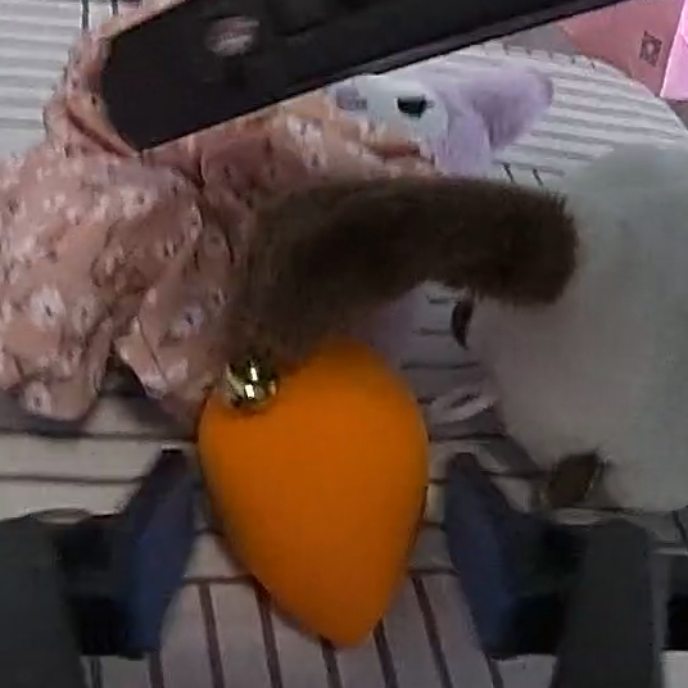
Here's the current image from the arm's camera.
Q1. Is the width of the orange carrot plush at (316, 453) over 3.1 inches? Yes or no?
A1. no

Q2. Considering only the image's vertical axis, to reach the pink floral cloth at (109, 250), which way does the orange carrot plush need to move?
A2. up

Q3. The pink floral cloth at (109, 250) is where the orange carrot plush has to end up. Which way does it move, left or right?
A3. left

